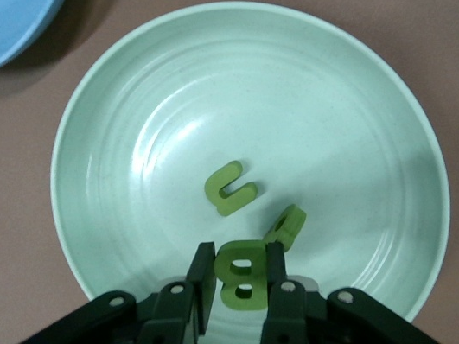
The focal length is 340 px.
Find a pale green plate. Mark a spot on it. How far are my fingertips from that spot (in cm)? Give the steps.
Where the fingertips would meet: at (240, 259), depth ≈ 16.4 cm
Pale green plate: at (264, 86), depth ≈ 17.2 cm
Ahead = object depth - fingertip depth = 17.2 - 16.4 = 0.8 cm
Right of the fingertips ≈ 1.1 cm
Down from the fingertips ≈ -8.6 cm
Total distance = √(ahead² + right² + down²) = √(0.8² + 1.1² + (-8.6)²) = 8.7 cm
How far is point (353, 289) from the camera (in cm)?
11.0
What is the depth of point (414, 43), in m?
0.162
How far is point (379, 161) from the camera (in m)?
0.167
